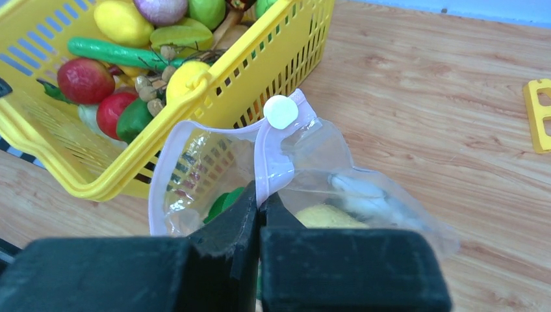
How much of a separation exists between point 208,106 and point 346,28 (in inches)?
16.41

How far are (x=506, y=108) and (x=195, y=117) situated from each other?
0.512 meters

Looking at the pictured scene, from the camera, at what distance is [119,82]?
464 mm

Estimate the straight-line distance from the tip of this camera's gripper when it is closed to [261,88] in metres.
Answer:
0.267

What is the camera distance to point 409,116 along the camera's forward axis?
0.486 m

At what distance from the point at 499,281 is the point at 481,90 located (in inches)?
12.34

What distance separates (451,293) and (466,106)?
0.305 m

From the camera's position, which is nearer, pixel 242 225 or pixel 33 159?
pixel 242 225

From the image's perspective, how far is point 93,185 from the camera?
0.236 metres

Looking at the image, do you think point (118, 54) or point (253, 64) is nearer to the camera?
point (253, 64)

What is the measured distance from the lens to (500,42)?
1.712ft

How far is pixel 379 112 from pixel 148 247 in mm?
515

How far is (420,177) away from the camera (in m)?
0.443

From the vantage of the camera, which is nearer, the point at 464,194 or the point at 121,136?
the point at 121,136

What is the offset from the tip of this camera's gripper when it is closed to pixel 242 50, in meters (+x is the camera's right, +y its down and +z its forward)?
(-0.026, -0.125, 0.136)

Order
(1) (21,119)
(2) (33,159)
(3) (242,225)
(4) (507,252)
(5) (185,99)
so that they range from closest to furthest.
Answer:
(3) (242,225) → (5) (185,99) → (1) (21,119) → (4) (507,252) → (2) (33,159)

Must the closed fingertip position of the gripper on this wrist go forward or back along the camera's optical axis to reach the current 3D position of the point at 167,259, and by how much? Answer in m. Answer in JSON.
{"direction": "back", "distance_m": 0.116}

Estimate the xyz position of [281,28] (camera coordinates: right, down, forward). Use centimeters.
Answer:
(1.1, -15.4, 33.9)

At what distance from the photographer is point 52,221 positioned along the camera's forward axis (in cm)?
49.8

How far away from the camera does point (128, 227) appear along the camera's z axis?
0.474 m

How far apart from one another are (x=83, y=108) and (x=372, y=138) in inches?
19.07

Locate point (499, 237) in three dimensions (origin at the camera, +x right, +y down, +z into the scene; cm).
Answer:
(32.4, 11.9, 39.5)

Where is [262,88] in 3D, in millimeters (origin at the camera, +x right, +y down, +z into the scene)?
(-15, -93, 397)

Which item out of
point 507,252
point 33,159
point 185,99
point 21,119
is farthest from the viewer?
point 33,159

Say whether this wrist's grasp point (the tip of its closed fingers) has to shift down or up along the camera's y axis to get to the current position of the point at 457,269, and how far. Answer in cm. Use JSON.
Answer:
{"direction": "down", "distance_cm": 14.3}

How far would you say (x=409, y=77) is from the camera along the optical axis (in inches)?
20.39

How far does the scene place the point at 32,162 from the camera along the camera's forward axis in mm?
556
